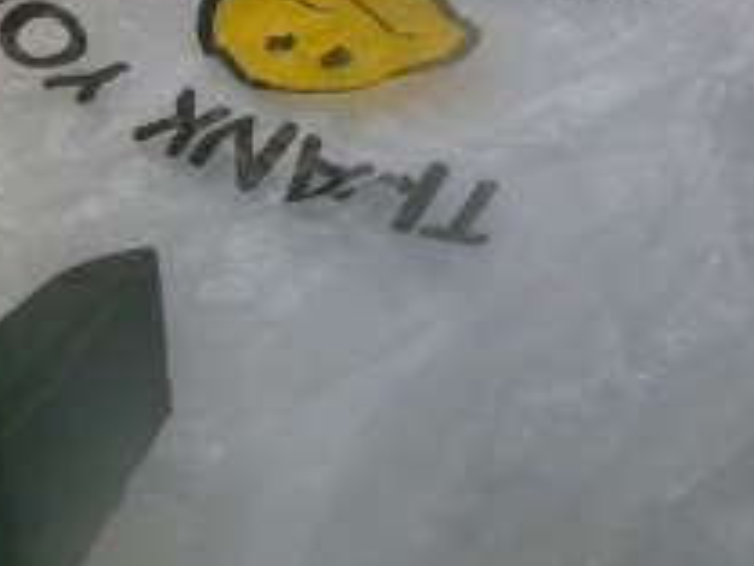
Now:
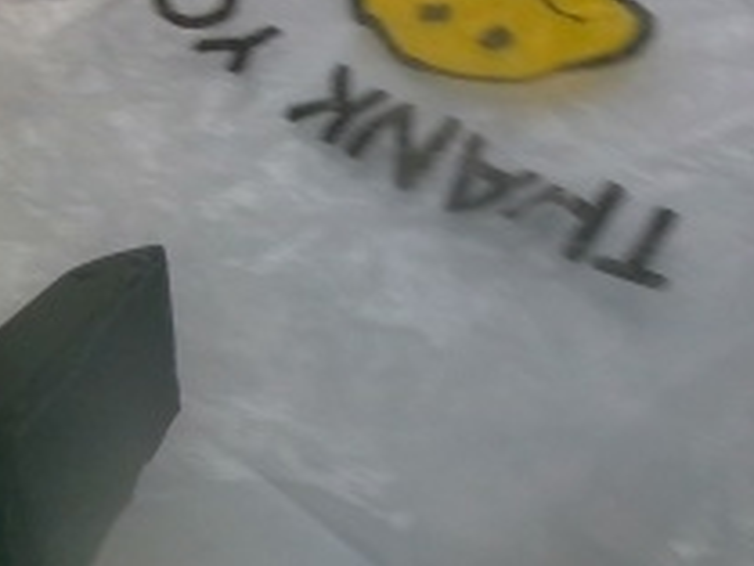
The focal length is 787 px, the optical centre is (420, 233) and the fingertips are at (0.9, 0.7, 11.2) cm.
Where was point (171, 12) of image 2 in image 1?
[19, 54]
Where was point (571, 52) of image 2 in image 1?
[403, 62]
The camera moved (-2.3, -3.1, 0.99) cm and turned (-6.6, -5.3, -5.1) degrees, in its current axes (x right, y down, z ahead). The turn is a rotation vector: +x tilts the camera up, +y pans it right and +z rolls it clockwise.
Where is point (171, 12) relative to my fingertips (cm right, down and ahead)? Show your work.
Match in image 1: (19, 54)
Lens distortion: small
With the camera's turn undone = (19, 54) rotated by (6.6, 5.3, 5.1) degrees = (116, -67)
Disparity in y = -67 - 12 = -79 px
Pixels from centre = -67 - 233 = -300 px
Depth = (focal length × move down - pixels from centre × move ahead) / disparity = (787 × (-3.1) - (-300) × 0.99) / (-79) = (-2439.7 - (-297)) / (-79) = -2142.7 / (-79) = 27.1 cm
Right of the camera = (x - centre x) × depth / focal length = (171 - 420) × 27.1 / 787 = -8.6 cm
Down from the camera = (y - centre y) × depth / focal length = (12 - 233) × 27.1 / 787 = -7.6 cm
Offset = (right, down, depth) - fingertips = (-8.6, -7.6, 27.1) - (0.9, 0.7, 11.2) = (-9.5, -8.3, 15.9) cm
Between the fingers? no
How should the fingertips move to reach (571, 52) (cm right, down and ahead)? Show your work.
Match in image 1: (403, 62)
Lens distortion: small
With the camera's turn undone = (403, 62) rotated by (6.6, 5.3, 5.1) degrees = (497, -34)
Disparity in y = -34 - 52 = -86 px
Pixels from centre = -34 - 233 = -267 px
Depth = (focal length × move down - pixels from centre × move ahead) / disparity = (787 × (-3.1) - (-267) × 0.99) / (-86) = (-2439.7 - (-264.33)) / (-86) = -2175.37 / (-86) = 25.3 cm
Right of the camera = (x - centre x) × depth / focal length = (571 - 420) × 25.3 / 787 = 4.9 cm
Down from the camera = (y - centre y) × depth / focal length = (52 - 233) × 25.3 / 787 = -5.8 cm
Offset = (right, down, depth) - fingertips = (4.9, -5.8, 25.3) - (0.9, 0.7, 11.2) = (4.0, -6.5, 14.1) cm
Between the fingers? no
